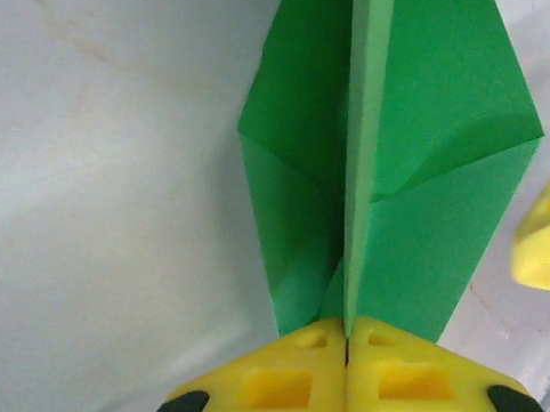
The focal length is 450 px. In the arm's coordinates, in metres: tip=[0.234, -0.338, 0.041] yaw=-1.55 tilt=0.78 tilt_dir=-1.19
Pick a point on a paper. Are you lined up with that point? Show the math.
Paper: pixel (425, 91)
Spot straight below the gripper: (303, 314)
Offset right in the image ≈ 0.030 m
Offset up in the image ≈ 0.050 m
Image right, in the arm's axes = (cos(yaw), sin(yaw)) = (cos(-1.55), sin(-1.55)) = (0.021, -1.000)
Image up, in the arm's axes = (-sin(yaw), cos(yaw)) = (1.000, 0.021)
Move = offset right × image right + offset up × image up = 0.030 × (0.021, -1.000) + 0.050 × (1.000, 0.021) = (0.051, -0.029) m
Target = tip + move = (0.234, -0.338) + (0.051, -0.029) = (0.285, -0.367) m
Distance to move = √(0.051² + (-0.029)²) = 0.059 m
Lined up (within 0.02 m)? 0.059 ≥ 0.02, so no
